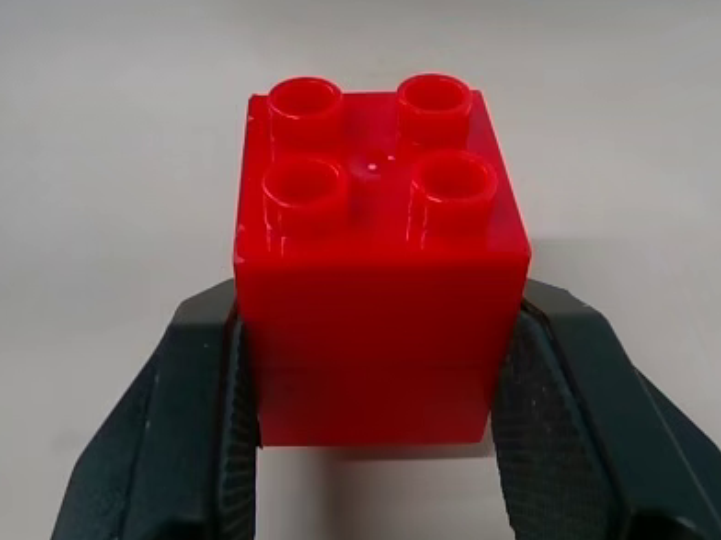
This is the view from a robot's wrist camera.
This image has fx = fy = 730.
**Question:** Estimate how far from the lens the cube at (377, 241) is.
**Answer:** 7.7 cm

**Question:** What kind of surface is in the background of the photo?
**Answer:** A plain, pale grey surface

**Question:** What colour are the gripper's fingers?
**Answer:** The gripper's fingers are black or very dark grey.

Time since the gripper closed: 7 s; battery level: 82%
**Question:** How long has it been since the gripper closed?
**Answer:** It has been 7 seconds since the gripper closed.

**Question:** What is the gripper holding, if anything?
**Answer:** The gripper is holding a red toy building block with four round studs on top.

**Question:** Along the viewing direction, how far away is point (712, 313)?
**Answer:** 11.9 cm

